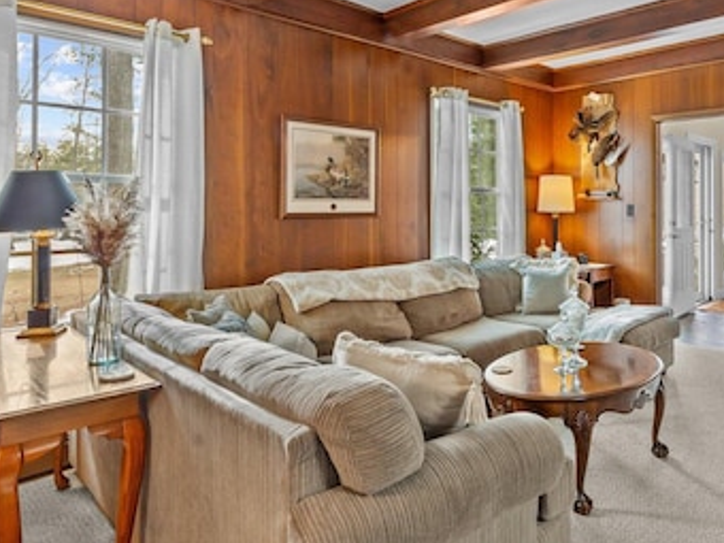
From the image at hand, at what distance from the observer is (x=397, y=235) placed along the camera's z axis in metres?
4.64

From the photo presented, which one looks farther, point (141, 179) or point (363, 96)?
point (363, 96)

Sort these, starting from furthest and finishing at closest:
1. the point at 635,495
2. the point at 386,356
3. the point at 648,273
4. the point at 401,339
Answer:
the point at 648,273, the point at 401,339, the point at 635,495, the point at 386,356

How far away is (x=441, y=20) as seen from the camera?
12.7 feet

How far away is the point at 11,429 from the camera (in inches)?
77.2

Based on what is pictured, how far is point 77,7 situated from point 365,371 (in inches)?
104

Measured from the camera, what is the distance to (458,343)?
3604 mm

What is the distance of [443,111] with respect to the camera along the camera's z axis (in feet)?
15.5

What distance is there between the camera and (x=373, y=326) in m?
3.74

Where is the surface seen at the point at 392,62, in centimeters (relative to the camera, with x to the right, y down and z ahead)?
(25, -161, 451)

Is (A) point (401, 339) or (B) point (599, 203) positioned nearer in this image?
(A) point (401, 339)

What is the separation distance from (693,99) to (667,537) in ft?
13.0

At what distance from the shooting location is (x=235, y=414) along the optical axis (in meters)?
1.63

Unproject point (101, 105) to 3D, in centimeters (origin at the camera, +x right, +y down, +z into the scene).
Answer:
(-134, -90, 347)

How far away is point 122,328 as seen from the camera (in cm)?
265

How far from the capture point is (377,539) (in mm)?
1419

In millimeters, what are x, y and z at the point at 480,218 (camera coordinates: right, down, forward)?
(1099, -491, 5367)

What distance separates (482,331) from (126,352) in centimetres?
218

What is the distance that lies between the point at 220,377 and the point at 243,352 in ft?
0.31

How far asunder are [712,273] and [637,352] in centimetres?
521

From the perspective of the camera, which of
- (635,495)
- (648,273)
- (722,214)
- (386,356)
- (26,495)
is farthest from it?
(722,214)

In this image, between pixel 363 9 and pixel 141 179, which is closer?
pixel 141 179

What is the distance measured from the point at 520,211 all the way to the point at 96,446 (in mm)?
3852
